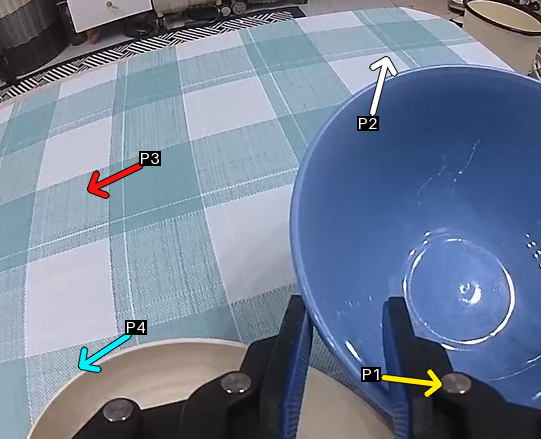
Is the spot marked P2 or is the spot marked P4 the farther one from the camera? The spot marked P2.
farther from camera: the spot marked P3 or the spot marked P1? The spot marked P3.
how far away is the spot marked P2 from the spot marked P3 39.0 cm.
